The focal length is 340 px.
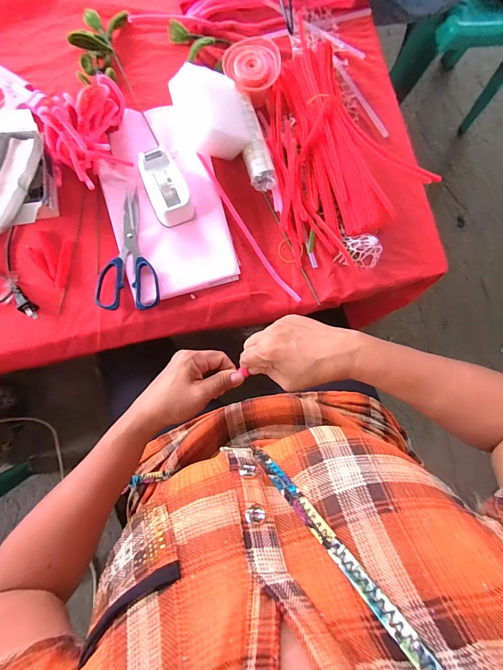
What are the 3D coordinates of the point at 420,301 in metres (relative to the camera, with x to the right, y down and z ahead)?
(0.531, -0.106, 1.070)

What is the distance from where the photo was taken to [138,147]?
1.659 feet

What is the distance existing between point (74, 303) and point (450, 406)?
47.8cm

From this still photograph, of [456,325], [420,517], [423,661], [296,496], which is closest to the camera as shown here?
[423,661]

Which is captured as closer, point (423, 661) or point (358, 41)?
point (423, 661)

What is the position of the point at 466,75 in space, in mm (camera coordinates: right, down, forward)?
(734, -884, 1161)

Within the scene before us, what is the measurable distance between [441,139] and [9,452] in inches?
63.83

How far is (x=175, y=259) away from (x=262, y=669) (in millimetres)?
439

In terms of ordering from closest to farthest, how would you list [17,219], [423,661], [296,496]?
[423,661] < [296,496] < [17,219]

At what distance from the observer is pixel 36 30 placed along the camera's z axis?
519 mm

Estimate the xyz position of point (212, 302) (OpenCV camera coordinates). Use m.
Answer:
(-0.057, -0.048, 0.495)

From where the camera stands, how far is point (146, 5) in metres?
0.537

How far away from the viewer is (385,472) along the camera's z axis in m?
0.247

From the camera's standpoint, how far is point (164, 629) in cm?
18.6

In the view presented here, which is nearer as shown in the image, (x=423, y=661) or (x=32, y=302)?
(x=423, y=661)

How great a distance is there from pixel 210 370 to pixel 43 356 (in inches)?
10.29

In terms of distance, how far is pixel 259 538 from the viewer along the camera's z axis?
0.219 m

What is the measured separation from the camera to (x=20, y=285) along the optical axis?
469 mm

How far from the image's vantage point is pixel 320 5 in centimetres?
56.3

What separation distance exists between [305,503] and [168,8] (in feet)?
2.379

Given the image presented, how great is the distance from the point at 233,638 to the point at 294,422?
0.248 meters

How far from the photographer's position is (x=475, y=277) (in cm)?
109.4

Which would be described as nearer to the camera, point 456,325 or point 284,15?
point 284,15
